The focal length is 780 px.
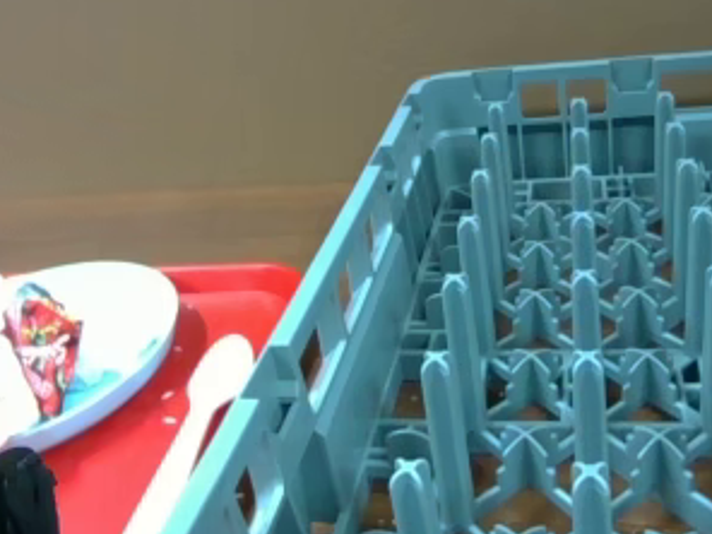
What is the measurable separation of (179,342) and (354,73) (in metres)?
0.256

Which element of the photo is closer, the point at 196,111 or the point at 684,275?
the point at 684,275

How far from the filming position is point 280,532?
0.913 ft

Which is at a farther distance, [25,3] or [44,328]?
[25,3]

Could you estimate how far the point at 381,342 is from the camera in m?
0.391

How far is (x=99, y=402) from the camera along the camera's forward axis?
0.417 metres

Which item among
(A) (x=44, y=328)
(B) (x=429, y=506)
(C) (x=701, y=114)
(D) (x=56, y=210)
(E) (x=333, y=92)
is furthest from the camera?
(D) (x=56, y=210)

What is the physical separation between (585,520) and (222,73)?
502 millimetres

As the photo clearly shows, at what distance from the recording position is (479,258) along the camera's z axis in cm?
36.8

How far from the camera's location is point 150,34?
2.083 feet

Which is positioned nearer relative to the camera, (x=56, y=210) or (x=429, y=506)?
(x=429, y=506)

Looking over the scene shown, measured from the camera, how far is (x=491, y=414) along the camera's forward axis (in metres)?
0.361

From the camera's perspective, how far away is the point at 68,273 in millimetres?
546

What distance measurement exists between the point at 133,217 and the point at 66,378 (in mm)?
273

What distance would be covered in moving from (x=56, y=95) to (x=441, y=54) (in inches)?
13.31

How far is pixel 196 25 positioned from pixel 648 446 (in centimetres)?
47.8

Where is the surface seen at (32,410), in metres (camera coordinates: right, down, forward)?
(-0.160, 0.070, 0.409)

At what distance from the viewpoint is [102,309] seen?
1.682 ft

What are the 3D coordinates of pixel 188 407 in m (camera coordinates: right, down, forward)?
(-0.087, 0.074, 0.430)

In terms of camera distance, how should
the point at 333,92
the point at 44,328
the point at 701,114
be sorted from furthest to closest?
the point at 333,92 > the point at 701,114 > the point at 44,328

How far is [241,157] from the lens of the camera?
0.674m

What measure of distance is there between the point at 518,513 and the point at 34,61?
0.560m

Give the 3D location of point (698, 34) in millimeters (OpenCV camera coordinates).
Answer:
(247, -167, 531)
